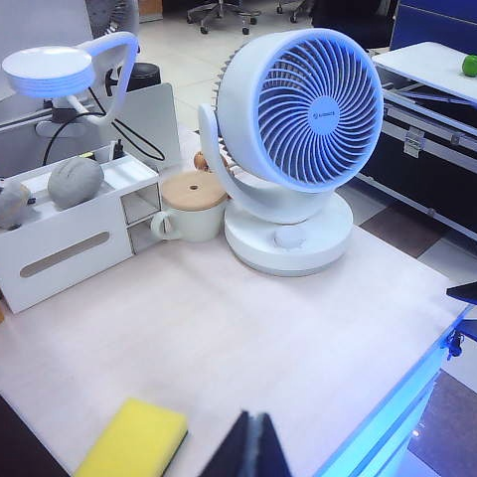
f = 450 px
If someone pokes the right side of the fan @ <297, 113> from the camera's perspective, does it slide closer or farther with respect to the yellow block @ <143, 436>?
closer
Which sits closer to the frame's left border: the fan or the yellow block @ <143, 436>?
the yellow block
